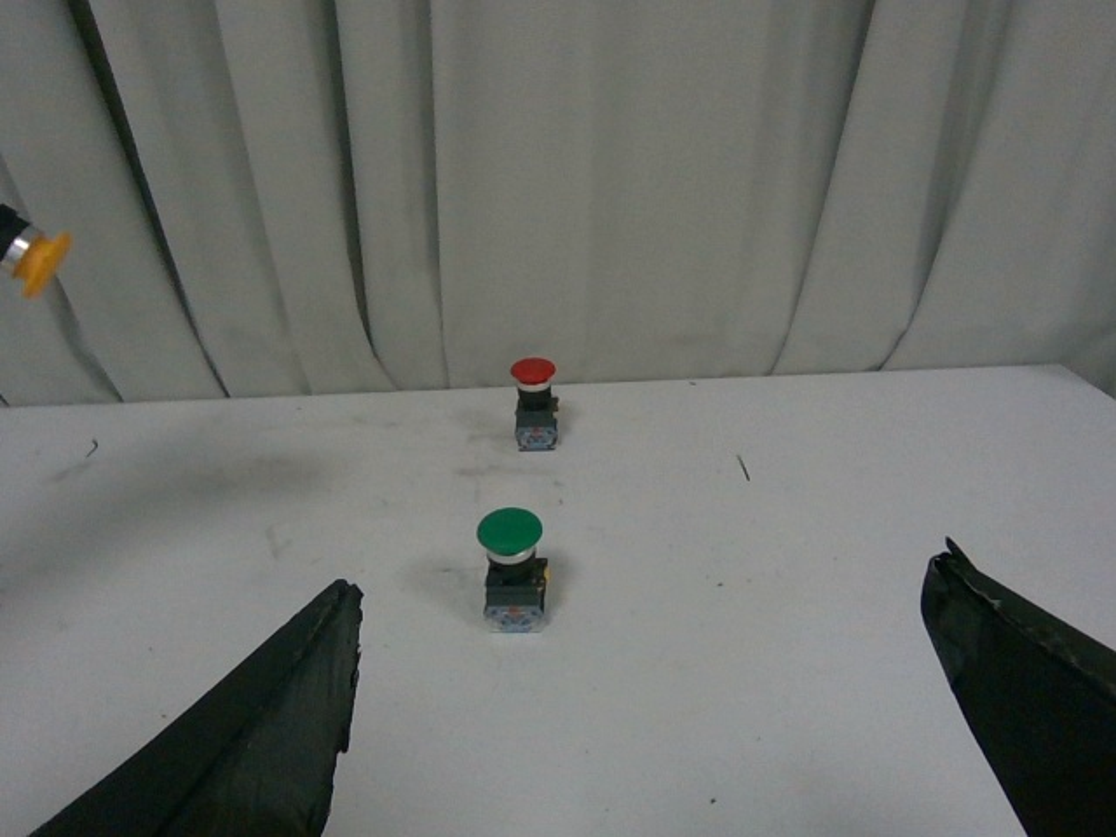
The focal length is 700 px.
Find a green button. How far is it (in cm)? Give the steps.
Pixel: (510, 530)
Edge pixels: (478, 531), (541, 531)
Span in the image = 541 - 478 = 63 px
Physical span ≈ 3.6 cm
Distance = focal length × physical span / span in the image = 700 × 3.6 / 63 = 40.0 cm
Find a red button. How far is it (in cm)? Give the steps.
Pixel: (532, 370)
Edge pixels: (511, 371), (555, 371)
Span in the image = 555 - 511 = 44 px
Physical span ≈ 3.7 cm
Distance = focal length × physical span / span in the image = 700 × 3.7 / 44 = 58.9 cm
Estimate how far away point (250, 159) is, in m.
0.556
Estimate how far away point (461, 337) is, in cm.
67.2
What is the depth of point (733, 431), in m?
0.634
